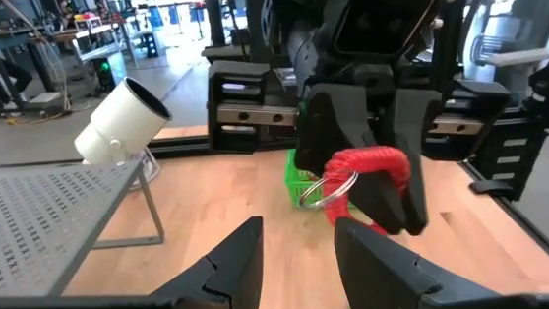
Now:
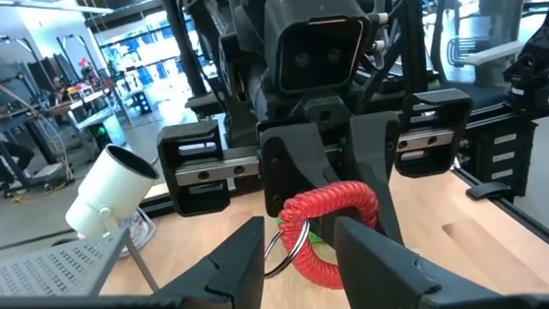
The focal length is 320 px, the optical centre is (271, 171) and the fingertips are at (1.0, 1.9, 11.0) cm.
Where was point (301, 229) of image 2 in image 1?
[347, 179]
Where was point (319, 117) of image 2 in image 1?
[365, 83]
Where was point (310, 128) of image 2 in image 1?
[358, 91]
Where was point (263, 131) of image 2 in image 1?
[312, 85]
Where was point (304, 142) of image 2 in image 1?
[350, 103]
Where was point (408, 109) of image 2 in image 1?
[447, 94]
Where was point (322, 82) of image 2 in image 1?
[375, 49]
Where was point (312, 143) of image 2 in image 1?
[357, 106]
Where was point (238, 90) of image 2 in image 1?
[275, 41]
